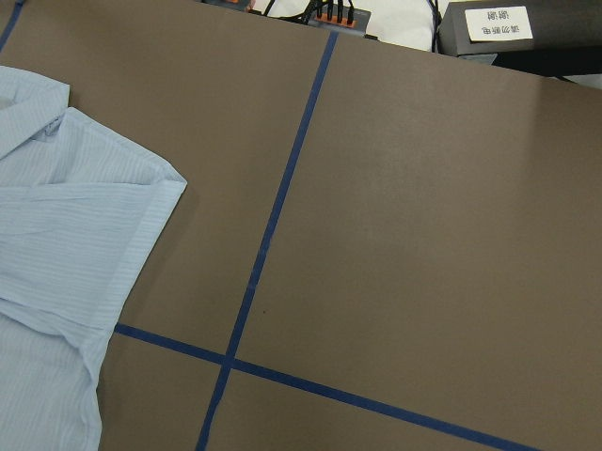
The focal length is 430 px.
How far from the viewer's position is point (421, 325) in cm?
44.2

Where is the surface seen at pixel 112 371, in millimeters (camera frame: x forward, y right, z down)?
(442, -193, 150)

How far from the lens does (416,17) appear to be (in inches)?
25.68

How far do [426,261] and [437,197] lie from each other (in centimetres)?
7.2

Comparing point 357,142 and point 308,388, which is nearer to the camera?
point 308,388

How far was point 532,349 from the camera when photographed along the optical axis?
17.02 inches

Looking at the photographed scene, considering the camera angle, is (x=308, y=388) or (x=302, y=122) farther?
(x=302, y=122)

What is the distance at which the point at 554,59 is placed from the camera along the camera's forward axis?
0.575 m

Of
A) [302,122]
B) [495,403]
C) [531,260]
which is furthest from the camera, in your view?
[302,122]

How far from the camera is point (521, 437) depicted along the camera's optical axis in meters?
0.413

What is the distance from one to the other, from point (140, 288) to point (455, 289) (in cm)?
33.1

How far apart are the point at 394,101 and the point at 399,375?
0.302 m

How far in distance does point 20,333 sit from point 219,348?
21.1 centimetres

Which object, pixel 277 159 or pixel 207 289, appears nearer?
pixel 207 289

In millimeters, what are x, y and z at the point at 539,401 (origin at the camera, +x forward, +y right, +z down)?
(420, 230, 172)

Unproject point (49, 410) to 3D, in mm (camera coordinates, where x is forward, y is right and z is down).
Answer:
(433, -252, 186)

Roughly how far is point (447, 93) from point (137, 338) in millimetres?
437

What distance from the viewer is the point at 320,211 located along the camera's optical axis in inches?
18.75

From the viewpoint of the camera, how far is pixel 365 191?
0.480 meters

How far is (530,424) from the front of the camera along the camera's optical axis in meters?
0.415

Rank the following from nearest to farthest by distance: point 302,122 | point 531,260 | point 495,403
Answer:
point 495,403, point 531,260, point 302,122

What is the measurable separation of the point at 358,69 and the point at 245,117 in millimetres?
146

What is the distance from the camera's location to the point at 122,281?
45.6 cm
